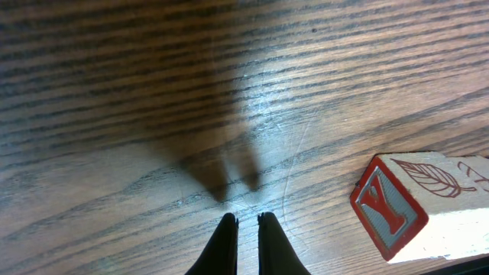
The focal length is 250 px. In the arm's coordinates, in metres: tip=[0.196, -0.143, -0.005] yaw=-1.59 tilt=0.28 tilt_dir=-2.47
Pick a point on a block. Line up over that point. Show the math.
Block: pixel (420, 203)
Spot straight below the gripper: (239, 206)
Offset right in the picture ≈ 0.056 m
Offset up in the picture ≈ 0.020 m
Picture right, in the arm's axes = (cos(yaw), sin(yaw)) = (cos(-1.59), sin(-1.59)) = (-0.019, -1.000)
Picture up, in the arm's axes = (-sin(yaw), cos(yaw)) = (1.000, -0.019)
Move = offset right × picture right + offset up × picture up = 0.056 × (-0.019, -1.000) + 0.020 × (1.000, -0.019) = (0.019, -0.056) m
Goal = tip + move = (0.196, -0.143) + (0.019, -0.056) = (0.215, -0.199) m
Length of the move = √(0.019² + (-0.056)²) = 0.059 m
Lined up before the move (within 0.02 m)? 0.059 ≥ 0.02, so no
